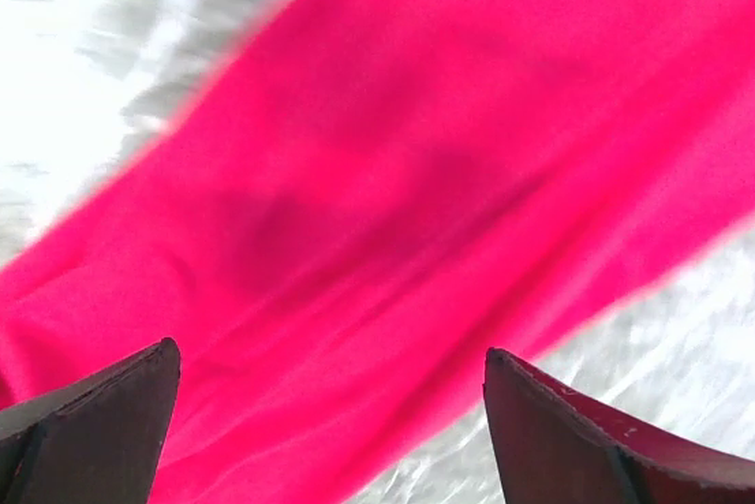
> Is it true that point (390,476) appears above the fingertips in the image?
No.
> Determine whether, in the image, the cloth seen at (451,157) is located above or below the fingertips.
Above.
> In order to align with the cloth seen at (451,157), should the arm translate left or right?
Right.
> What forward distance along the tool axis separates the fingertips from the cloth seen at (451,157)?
85 mm.
